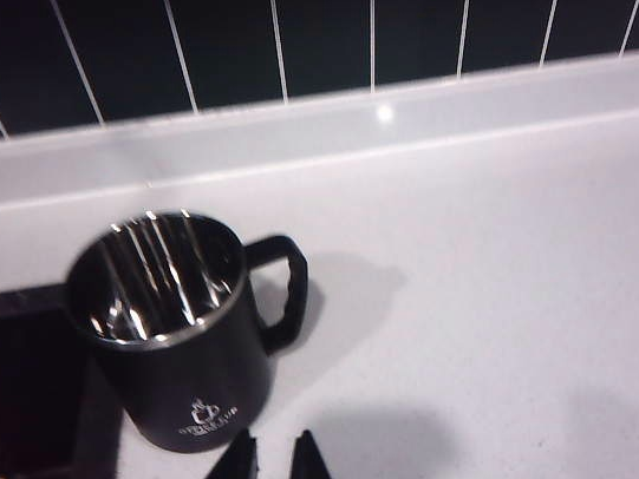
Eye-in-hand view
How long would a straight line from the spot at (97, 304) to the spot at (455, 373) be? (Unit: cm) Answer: 20.9 centimetres
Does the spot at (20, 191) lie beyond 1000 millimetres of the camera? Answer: No
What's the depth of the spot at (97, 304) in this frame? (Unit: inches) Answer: It's about 10.6 inches away.
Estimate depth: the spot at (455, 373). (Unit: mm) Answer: Somewhere near 330 millimetres.
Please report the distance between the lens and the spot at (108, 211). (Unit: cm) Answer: I'd say 46.4 centimetres.
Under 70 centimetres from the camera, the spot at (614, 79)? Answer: Yes
